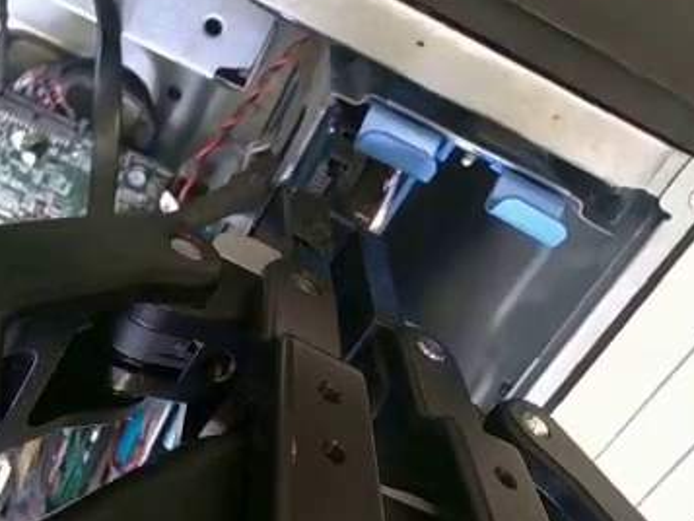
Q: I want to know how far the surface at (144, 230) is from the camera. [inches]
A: Around 4.2 inches.
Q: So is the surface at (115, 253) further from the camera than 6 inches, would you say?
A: No.
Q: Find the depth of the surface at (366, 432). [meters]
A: Around 0.089 meters.
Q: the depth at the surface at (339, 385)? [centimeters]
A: Around 9.5 centimeters.
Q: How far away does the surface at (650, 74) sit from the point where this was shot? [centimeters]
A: Around 13.5 centimeters.
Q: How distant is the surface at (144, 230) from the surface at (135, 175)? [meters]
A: Around 0.201 meters.
